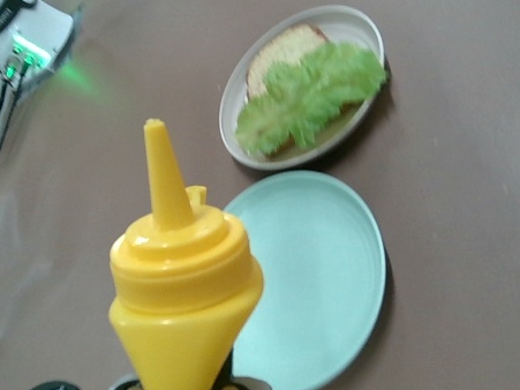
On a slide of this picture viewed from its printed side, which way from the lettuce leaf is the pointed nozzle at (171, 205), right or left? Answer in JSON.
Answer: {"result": "left"}
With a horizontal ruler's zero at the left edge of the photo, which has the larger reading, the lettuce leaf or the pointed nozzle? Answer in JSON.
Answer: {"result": "the lettuce leaf"}
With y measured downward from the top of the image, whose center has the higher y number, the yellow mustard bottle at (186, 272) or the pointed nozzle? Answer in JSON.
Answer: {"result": "the yellow mustard bottle"}
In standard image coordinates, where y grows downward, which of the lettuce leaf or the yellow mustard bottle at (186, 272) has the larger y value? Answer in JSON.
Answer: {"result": "the yellow mustard bottle"}
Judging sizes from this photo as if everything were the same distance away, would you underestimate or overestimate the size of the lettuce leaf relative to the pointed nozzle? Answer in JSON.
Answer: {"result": "underestimate"}
